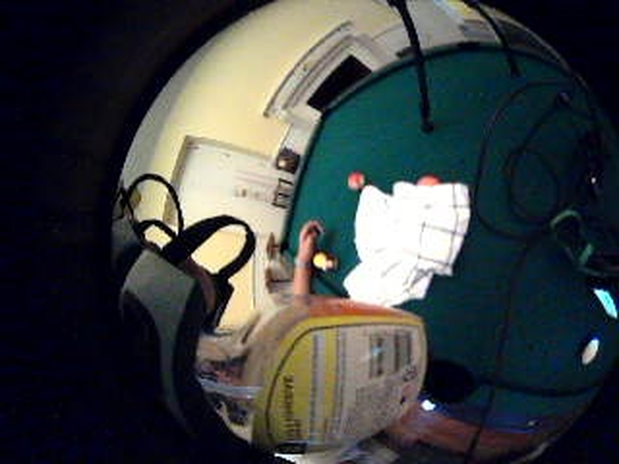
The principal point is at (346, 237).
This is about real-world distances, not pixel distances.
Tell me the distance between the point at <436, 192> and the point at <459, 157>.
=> 127 mm
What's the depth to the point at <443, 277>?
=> 254 mm.
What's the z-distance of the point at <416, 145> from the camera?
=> Its depth is about 334 mm.
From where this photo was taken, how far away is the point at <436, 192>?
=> It's 242 mm away.
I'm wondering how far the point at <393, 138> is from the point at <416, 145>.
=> About 103 mm.
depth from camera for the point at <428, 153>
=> I'd estimate 307 mm.
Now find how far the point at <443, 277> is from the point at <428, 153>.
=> My estimate is 299 mm.
